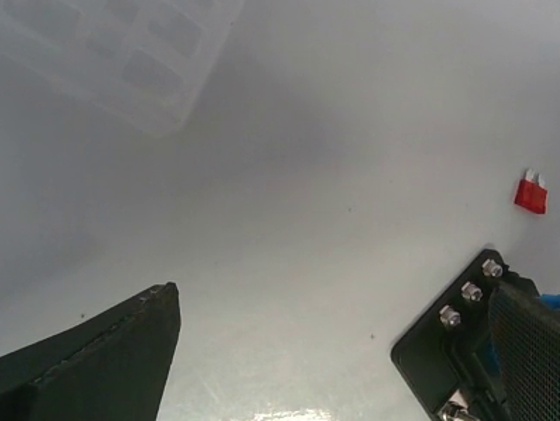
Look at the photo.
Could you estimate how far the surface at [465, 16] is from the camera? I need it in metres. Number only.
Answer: 0.230
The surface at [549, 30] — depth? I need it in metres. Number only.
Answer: 0.255
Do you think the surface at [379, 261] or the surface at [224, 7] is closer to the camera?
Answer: surface at [224, 7]
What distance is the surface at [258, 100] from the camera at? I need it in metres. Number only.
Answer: 0.191
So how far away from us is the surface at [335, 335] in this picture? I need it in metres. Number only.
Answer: 0.210
